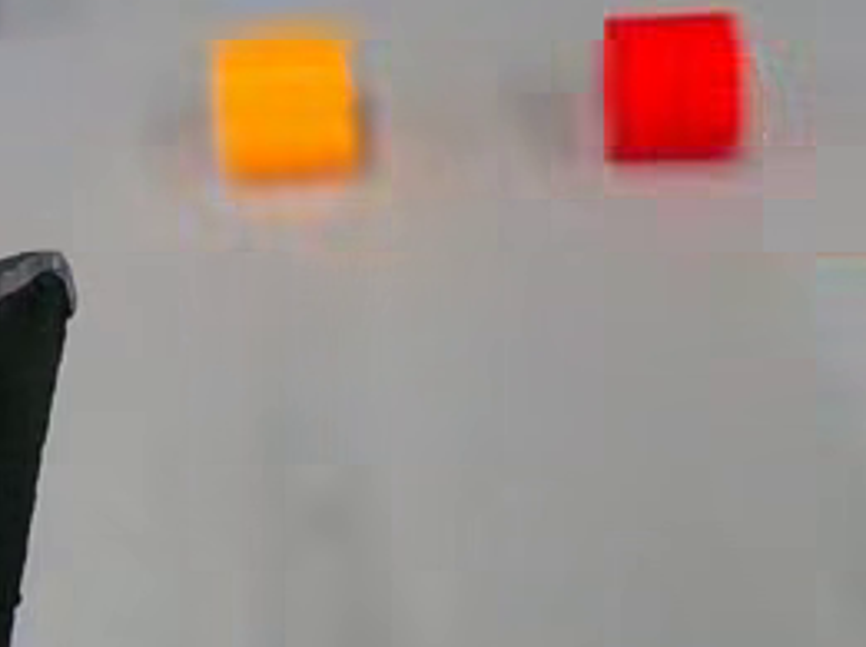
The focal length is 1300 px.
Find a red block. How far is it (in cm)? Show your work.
Location: (675, 68)
Edge pixels: (605, 87), (744, 87)
Span in the image = 744 - 605 = 139 px
Physical span ≈ 2.9 cm
Depth = focal length · physical span / span in the image = 1300 · 2.9 / 139 = 27.1 cm
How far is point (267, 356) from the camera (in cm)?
25.1
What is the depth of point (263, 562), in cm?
21.4
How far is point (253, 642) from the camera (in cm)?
20.3
